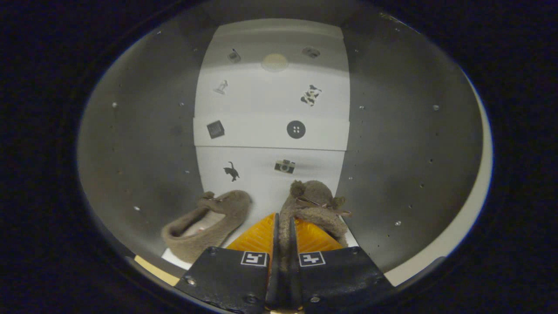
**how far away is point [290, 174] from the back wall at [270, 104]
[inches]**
6.6

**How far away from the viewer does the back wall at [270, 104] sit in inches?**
9.8

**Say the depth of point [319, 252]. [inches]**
2.4

